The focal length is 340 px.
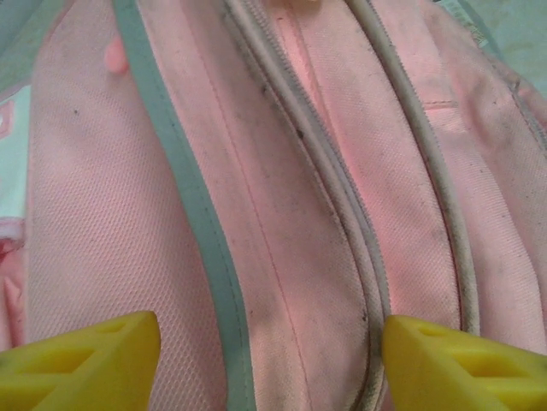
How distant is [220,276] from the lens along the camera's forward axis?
0.326 feet

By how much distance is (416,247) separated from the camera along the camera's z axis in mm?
110

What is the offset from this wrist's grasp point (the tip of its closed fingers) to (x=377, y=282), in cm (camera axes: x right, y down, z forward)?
(3.1, -1.3, 0.4)

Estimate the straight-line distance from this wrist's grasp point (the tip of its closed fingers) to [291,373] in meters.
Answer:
0.023

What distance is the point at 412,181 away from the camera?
110 mm

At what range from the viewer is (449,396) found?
6.2 cm

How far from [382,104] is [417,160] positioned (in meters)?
0.023

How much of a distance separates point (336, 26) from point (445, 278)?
0.093 meters

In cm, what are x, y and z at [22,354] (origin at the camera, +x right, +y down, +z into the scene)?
(-5.0, 3.0, 6.8)

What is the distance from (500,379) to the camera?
0.061 metres

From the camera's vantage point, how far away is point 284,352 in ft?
0.350

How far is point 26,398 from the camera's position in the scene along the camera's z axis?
0.060m

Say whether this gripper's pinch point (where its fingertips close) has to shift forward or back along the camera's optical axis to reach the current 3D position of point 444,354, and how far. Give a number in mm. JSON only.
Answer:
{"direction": "back", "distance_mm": 24}

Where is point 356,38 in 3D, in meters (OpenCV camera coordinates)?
(0.031, -0.060, 0.117)

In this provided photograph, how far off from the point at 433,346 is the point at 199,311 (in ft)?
0.246

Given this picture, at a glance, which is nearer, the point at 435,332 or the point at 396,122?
the point at 435,332

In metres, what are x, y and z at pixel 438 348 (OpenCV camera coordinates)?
(0.037, 0.030, 0.071)

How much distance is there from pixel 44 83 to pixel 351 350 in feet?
0.605

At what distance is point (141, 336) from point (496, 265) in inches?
4.50

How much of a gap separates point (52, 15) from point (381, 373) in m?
0.659

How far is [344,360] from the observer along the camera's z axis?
10.5 centimetres

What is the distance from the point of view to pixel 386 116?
0.113 m

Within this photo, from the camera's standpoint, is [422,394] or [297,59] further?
[297,59]

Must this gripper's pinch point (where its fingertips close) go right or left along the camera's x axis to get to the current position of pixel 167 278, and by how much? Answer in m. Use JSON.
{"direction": "left", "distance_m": 0.037}
